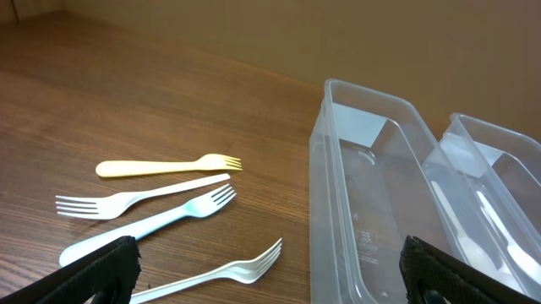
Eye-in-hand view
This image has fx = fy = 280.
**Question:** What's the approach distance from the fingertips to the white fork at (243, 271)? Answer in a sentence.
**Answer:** Depth-wise, along the approach, the white fork at (243, 271) lies in front of the fingers by 101 millimeters.

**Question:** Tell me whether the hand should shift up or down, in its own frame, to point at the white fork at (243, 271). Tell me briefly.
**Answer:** Shift down.

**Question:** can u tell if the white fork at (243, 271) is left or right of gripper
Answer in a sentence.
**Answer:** To center on the white fork at (243, 271), the arm must translate left.

